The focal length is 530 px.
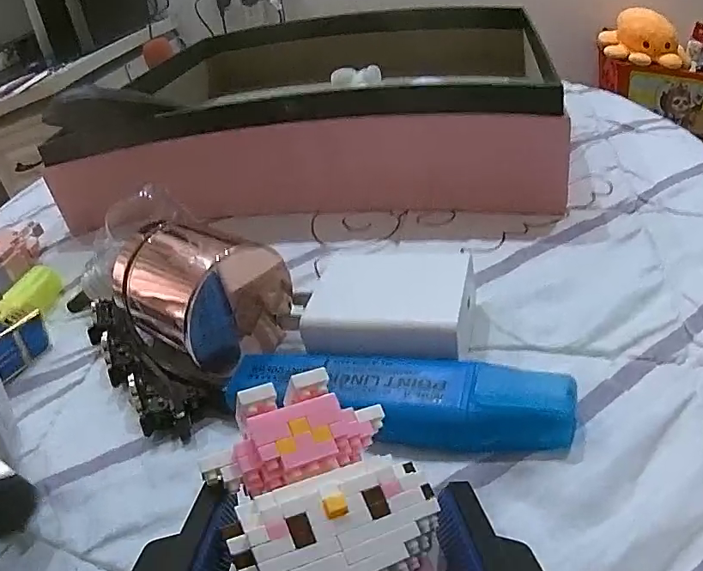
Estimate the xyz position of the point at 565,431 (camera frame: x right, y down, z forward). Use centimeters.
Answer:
(5.4, 3.5, 12.2)

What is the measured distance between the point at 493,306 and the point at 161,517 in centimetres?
12.4

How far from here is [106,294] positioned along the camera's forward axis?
0.681 ft

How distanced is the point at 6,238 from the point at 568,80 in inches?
50.88

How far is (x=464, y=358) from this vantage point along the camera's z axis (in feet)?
0.512

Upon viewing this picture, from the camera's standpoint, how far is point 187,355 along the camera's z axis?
0.154 m

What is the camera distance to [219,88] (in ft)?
1.448

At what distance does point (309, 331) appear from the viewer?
0.158 meters

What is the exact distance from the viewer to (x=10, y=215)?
337 mm

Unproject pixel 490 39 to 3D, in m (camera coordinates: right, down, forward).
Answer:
(0.108, -0.196, 0.375)

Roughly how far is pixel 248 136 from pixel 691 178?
0.222 m

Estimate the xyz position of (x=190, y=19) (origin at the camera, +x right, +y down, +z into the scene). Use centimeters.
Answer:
(-42.8, -74.7, 128.3)

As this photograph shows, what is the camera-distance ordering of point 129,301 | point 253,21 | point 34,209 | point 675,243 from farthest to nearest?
point 253,21, point 34,209, point 675,243, point 129,301

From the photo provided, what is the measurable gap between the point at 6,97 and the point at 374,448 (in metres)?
1.179

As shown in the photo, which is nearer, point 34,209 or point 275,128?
point 275,128

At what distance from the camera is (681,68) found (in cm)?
91.0

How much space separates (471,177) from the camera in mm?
220

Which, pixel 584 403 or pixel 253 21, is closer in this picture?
pixel 584 403

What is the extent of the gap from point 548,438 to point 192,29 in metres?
1.475

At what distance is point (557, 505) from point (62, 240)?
0.289 metres

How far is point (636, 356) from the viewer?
0.482 feet

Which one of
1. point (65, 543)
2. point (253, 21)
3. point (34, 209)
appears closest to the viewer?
point (65, 543)

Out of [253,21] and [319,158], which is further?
[253,21]
